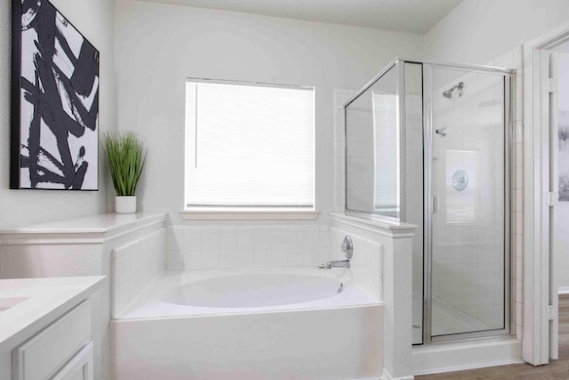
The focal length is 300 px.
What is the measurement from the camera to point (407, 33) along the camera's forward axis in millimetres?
2916

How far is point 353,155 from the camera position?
257cm

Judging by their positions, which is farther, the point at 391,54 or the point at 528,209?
the point at 391,54

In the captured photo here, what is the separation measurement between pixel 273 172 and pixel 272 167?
52 millimetres

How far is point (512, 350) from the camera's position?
188 cm

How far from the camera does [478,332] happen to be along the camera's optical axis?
1919 mm

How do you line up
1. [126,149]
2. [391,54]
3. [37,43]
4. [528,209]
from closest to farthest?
[37,43]
[528,209]
[126,149]
[391,54]

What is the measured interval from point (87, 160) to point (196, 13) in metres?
1.52

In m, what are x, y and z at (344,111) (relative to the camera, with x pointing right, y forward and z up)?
(0.56, 2.76, 0.72)

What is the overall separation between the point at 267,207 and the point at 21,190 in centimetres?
164

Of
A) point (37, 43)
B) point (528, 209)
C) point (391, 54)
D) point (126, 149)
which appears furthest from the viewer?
point (391, 54)

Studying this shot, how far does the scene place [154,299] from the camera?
5.97 ft

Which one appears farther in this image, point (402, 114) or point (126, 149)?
point (126, 149)

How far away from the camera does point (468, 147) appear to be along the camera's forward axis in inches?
83.1

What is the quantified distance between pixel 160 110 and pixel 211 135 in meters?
0.46

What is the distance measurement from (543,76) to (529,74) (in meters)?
0.07

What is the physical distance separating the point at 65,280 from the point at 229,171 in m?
1.75

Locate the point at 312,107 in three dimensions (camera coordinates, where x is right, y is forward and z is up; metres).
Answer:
(0.26, 2.75, 0.75)

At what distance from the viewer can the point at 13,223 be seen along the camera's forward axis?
142 cm

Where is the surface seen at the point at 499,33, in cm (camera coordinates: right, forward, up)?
(153, 210, 111)

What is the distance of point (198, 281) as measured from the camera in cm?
227

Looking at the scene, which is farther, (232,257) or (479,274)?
(232,257)

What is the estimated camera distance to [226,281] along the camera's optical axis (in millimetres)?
2379
